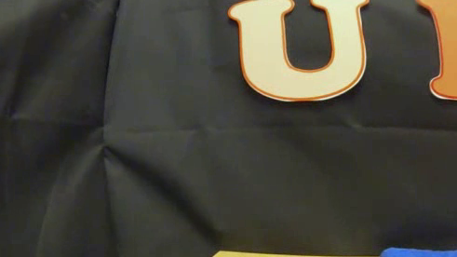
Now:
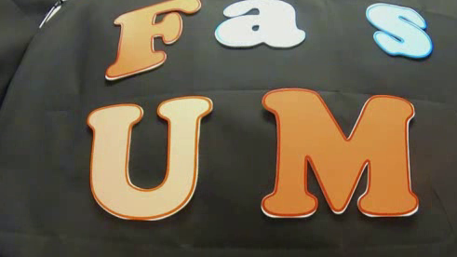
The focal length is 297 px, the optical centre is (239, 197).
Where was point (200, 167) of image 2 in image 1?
[367, 49]
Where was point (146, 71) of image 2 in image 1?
out of view
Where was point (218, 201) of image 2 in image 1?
[386, 82]
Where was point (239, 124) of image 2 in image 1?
[397, 15]
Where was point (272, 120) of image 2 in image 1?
[427, 14]
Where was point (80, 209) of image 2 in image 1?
[230, 100]
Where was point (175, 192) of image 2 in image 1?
[345, 70]
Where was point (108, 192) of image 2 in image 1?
[265, 77]
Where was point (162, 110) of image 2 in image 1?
[316, 0]
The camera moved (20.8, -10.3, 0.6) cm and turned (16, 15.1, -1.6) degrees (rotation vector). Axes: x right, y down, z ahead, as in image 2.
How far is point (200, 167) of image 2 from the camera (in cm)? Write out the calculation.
In image 1: (367, 49)
Lens distortion: too large to triangulate
Depth ≈ 64.6 cm
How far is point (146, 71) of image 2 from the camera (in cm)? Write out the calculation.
In image 1: out of view, so can't triangulate
Depth ≈ 68.6 cm
